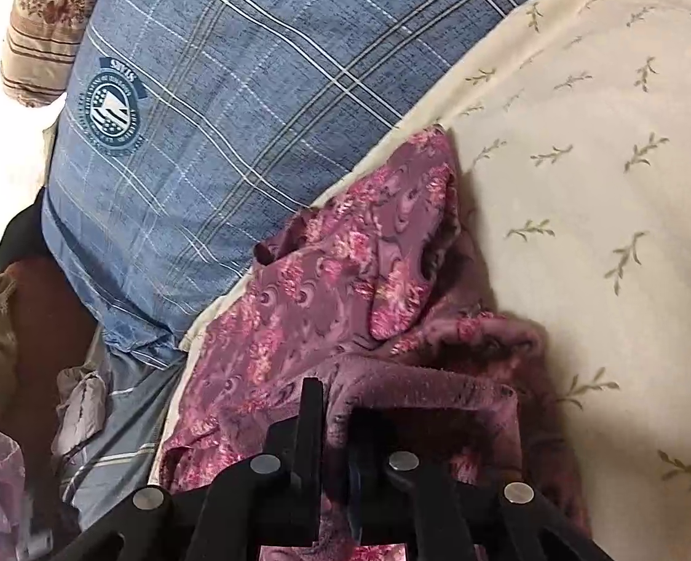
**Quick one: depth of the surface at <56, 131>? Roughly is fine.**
About 482 millimeters

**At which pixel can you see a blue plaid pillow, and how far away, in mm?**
<253, 23>, 298 millimeters

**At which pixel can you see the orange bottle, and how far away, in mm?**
This image doesn't seem to have an orange bottle in it.

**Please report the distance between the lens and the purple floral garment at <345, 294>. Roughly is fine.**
About 259 millimeters

